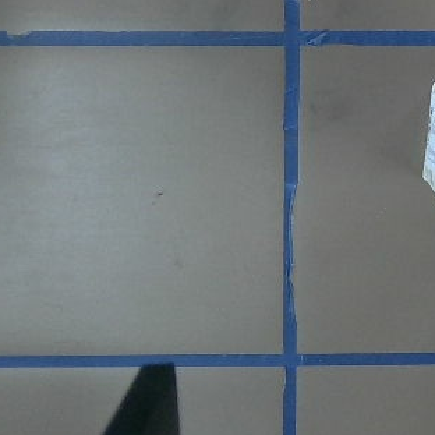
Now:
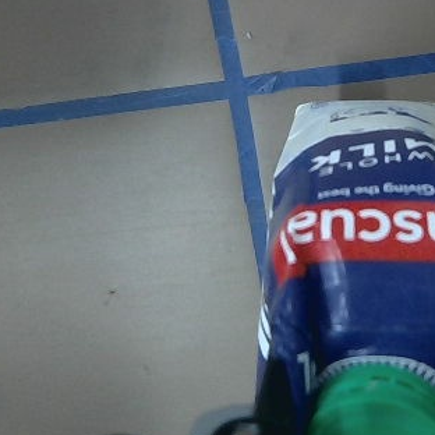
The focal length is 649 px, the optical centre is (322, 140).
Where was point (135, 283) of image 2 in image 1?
[182, 188]
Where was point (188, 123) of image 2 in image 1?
[250, 61]
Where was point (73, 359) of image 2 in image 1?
[114, 249]
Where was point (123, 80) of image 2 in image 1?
[204, 20]
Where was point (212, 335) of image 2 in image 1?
[238, 238]
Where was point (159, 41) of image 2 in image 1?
out of view
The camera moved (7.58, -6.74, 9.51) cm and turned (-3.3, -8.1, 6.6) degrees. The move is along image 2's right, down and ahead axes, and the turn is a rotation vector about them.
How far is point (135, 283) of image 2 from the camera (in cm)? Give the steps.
Same point in image 1: (182, 188)
Lens distortion: small
Corrected for the turn = (182, 188) rotated by (3.3, 8.1, -6.6) degrees = (280, 160)
Parallax in x = 280 - 135 = 145 px
Pixels from centre = 280 - 322 = -42 px
Depth = (focal length · move right - pixels from centre · move ahead) / parallax = (649 · 7.58 - (-42) · 9.51) / 145 = (4919.42 - (-399.42)) / 145 = 5318.84 / 145 = 36.7 cm
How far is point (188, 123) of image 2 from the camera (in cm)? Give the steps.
Same point in image 1: (250, 61)
Lens distortion: small
Corrected for the turn = (250, 61) rotated by (3.3, 8.1, -6.6) degrees = (331, 27)
Parallax in x = 331 - 188 = 143 px
Pixels from centre = 331 - 322 = 9 px
Depth = (focal length · move right - pixels from centre · move ahead) / parallax = (649 · 7.58 - 9 · 9.51) / 143 = (4919.42 - 85.59) / 143 = 4833.83 / 143 = 33.8 cm
